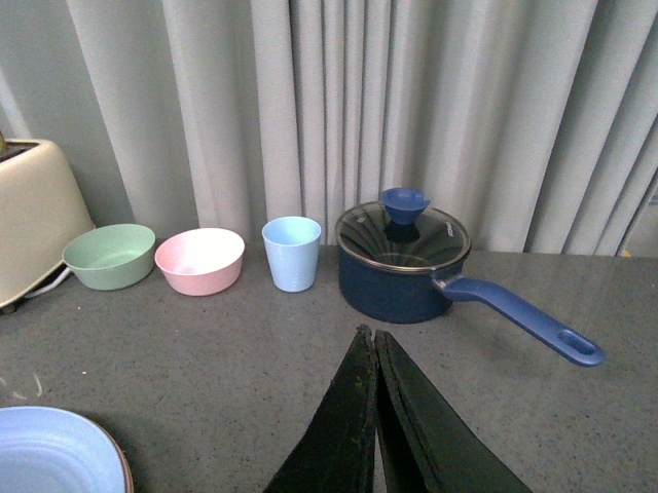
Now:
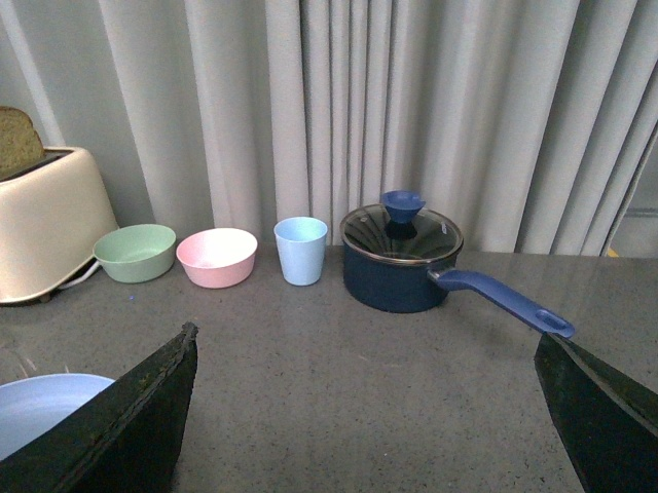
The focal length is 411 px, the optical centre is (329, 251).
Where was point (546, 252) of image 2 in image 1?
[558, 251]
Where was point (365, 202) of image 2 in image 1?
[363, 199]
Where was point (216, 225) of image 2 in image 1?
[200, 223]
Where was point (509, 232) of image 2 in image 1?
[518, 230]
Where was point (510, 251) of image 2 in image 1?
[519, 250]
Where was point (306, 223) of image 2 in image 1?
[298, 224]
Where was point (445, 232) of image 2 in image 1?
[451, 234]
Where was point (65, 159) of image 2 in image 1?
[30, 153]
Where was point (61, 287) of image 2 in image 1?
[27, 295]
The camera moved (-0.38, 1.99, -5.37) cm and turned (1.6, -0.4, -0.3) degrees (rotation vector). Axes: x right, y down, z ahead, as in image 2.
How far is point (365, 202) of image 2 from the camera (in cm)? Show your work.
In image 1: (363, 199)
Lens distortion: small
Corrected for the turn = (363, 199) rotated by (-1.6, 0.4, 0.3) degrees = (366, 211)
Parallax in y = 211 - 202 = 9 px, too small to triangulate
Depth by eye ≈ 67.2 cm
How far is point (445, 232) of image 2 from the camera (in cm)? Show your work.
In image 1: (451, 234)
Lens distortion: small
Corrected for the turn = (451, 234) rotated by (-1.6, 0.4, 0.3) degrees = (454, 246)
Parallax in y = 246 - 232 = 14 px
Pixels from centre = 246 - 251 = -5 px
Depth = (focal length × move down - pixels from centre × move ahead) / parallax = (411 × 1.99 - (-5) × (-5.37)) / 14 = (817.89 - 26.85) / 14 = 791.04 / 14 = 56.5 cm
